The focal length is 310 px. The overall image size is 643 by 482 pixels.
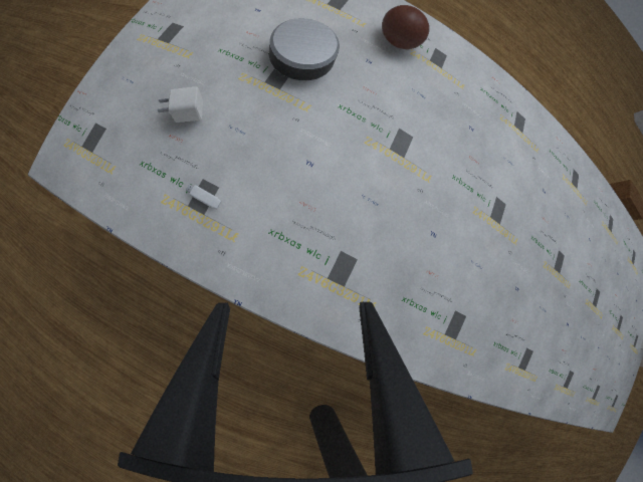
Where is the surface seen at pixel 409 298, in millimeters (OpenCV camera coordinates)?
(106, 70, 354)

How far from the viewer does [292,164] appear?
1.102ft

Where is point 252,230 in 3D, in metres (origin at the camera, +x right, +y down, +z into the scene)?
(-0.074, -0.011, 0.324)

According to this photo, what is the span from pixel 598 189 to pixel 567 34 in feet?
6.879

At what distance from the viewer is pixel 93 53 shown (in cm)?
82.1

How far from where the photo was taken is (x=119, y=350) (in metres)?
0.814

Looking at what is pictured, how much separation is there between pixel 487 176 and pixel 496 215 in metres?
0.057

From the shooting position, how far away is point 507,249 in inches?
15.27

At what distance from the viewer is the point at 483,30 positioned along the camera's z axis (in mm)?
1164

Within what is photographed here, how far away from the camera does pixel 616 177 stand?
134.9 centimetres

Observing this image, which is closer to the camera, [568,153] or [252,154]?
[252,154]

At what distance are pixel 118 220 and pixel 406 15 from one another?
432 mm

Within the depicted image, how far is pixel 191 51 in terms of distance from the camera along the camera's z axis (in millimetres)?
318

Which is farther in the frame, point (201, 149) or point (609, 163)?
point (609, 163)

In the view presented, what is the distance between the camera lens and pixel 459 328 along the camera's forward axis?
1.203ft

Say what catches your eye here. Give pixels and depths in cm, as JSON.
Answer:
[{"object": "can", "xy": [303, 49], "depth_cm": 30.9}, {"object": "ball", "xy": [405, 27], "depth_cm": 31.5}, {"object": "charger", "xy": [184, 104], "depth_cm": 27.9}, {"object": "plug", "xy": [203, 196], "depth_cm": 30.9}]

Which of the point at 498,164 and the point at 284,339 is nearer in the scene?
the point at 498,164

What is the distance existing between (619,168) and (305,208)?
239.0 cm
